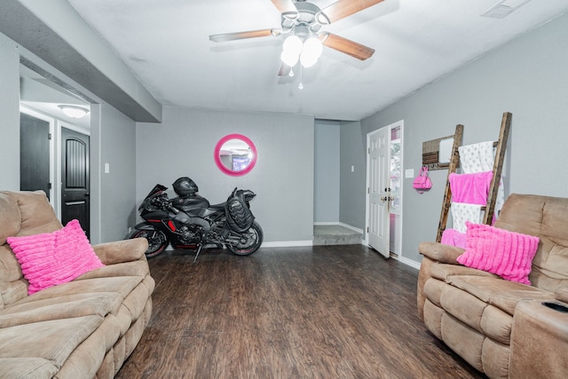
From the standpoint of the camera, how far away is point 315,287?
284 centimetres

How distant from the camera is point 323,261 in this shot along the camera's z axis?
3.78m

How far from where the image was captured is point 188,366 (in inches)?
61.7

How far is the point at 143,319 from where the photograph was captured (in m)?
1.76

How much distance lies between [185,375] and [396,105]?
4.06 m

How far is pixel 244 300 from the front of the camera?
2.48 meters

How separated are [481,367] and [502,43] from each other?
8.51 ft

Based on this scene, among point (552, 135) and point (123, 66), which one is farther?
point (123, 66)

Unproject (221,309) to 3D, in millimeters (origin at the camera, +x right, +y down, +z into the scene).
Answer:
(-544, 1041, 2295)

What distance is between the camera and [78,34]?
77.9 inches

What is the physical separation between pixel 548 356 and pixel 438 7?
2.13 m

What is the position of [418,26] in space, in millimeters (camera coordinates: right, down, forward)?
(1069, -1298, 2100)

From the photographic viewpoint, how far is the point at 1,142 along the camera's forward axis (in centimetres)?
178

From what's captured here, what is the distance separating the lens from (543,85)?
2059mm

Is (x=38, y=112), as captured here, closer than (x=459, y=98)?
No

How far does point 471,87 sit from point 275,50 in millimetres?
2030

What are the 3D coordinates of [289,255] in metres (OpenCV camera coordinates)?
(0.09, 1.02, 4.09)

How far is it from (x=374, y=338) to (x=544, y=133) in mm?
2034

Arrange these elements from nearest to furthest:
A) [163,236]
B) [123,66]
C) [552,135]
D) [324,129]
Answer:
[552,135]
[123,66]
[163,236]
[324,129]

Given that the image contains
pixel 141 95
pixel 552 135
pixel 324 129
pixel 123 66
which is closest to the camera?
pixel 552 135

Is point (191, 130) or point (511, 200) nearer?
point (511, 200)

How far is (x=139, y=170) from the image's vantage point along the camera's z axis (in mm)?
4258

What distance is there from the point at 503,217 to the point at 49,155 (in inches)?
222
